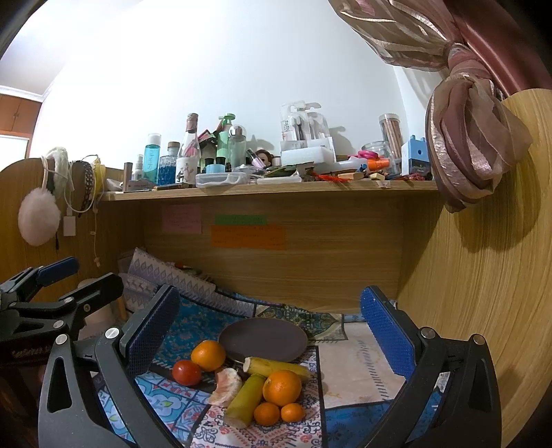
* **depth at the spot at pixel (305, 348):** 384 mm
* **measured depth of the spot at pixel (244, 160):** 449 mm
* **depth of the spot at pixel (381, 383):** 260 mm
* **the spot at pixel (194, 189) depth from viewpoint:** 350 mm
